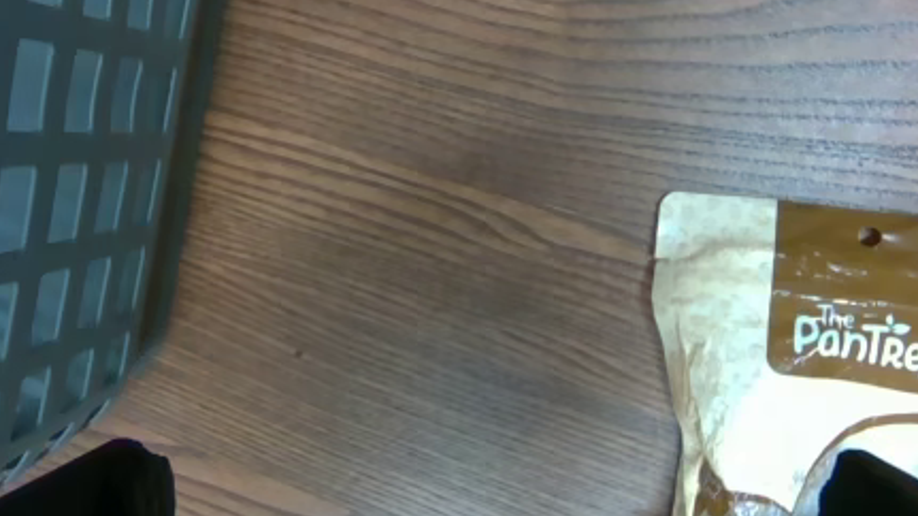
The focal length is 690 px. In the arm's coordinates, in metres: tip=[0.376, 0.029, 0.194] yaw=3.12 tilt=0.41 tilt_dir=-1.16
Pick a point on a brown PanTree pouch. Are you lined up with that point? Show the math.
Brown PanTree pouch: at (876, 331)
Spot straight below the gripper: (573, 277)
Offset right in the image ≈ 0.111 m
Offset up in the image ≈ -0.013 m
Image right, in the arm's axes = (cos(yaw), sin(yaw)) = (cos(3.12), sin(3.12)) = (-1.000, 0.022)
Image up, in the arm's axes = (-sin(yaw), cos(yaw)) = (-0.022, -1.000)
Move = offset right × image right + offset up × image up = 0.111 × (-1.000, 0.022) + (-0.013) × (-0.022, -1.000) = (-0.111, 0.015) m
New position = tip + move = (0.376, 0.029) + (-0.111, 0.015) = (0.265, 0.044) m
Distance to move = √((-0.111)² + 0.015²) = 0.112 m
Lined up (within 0.02 m)? 0.112 ≥ 0.02, so no
